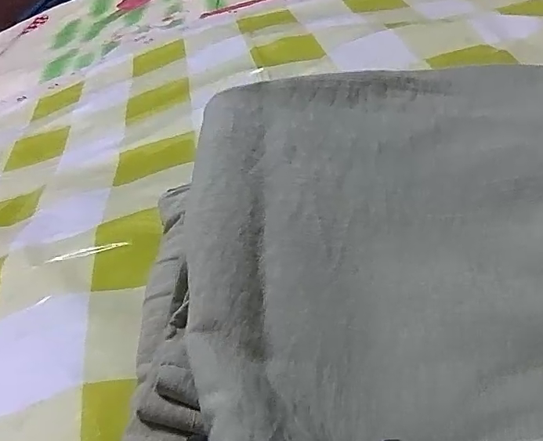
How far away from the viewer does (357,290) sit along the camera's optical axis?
0.595ft

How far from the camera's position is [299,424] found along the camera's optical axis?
14.6 centimetres

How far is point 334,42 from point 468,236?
0.303m

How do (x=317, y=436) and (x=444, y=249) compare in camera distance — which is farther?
(x=444, y=249)

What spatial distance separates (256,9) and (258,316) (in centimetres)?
50.7

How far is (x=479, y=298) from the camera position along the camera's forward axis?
17.2 cm

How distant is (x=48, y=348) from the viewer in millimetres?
231

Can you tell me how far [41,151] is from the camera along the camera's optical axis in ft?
1.489

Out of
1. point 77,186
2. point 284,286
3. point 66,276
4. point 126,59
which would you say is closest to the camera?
point 284,286

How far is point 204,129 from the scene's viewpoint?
242 millimetres

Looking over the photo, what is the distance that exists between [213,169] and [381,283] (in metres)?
0.077

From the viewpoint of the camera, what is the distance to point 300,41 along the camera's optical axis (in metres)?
0.475

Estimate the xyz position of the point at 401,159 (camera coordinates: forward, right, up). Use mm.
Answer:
(224, 50, 25)

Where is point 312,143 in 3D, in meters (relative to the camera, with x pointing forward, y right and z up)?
(0.232, 0.016, 0.031)

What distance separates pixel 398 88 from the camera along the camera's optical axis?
10.00 inches

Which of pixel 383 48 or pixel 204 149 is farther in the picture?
pixel 383 48

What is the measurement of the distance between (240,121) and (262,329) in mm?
103

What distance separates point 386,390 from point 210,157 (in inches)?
4.47

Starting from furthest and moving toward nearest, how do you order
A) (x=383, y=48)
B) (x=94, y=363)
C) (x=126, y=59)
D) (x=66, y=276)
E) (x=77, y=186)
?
(x=126, y=59)
(x=383, y=48)
(x=77, y=186)
(x=66, y=276)
(x=94, y=363)

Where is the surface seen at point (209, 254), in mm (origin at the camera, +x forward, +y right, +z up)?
(187, -20, -11)

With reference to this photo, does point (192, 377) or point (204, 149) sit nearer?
point (192, 377)

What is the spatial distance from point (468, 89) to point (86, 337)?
7.82 inches

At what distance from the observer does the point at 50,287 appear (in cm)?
26.2
